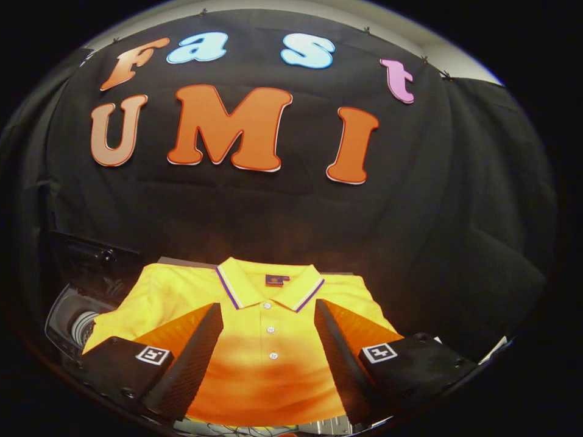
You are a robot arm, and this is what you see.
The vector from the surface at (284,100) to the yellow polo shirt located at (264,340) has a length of 705mm.
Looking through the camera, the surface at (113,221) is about 601mm away.
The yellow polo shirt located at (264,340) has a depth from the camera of 188mm.
